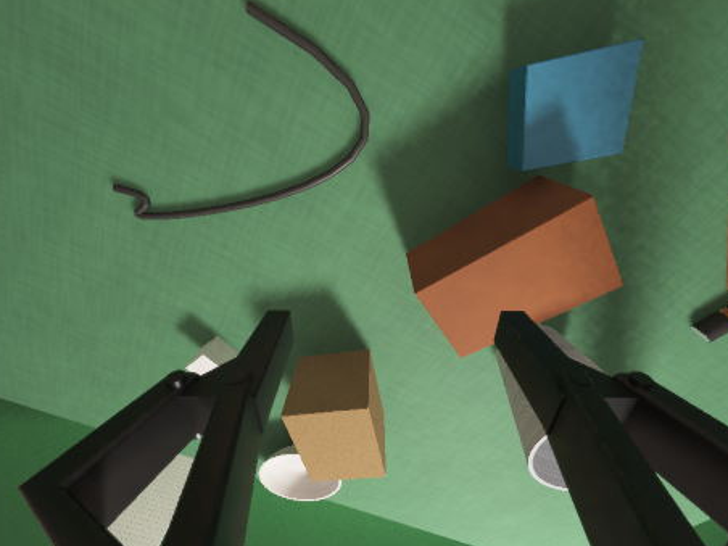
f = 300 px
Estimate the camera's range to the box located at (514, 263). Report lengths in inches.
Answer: Roughly 7.3 in
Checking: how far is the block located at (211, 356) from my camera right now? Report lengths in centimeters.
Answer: Roughly 28.5 cm
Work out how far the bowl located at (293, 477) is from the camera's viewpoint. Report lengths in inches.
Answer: Roughly 15.8 in
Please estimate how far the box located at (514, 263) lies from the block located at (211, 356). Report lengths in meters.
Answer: Roughly 0.272 m
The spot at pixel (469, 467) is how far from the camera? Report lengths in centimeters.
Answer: Roughly 39.4 cm
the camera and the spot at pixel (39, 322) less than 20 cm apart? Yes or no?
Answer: No
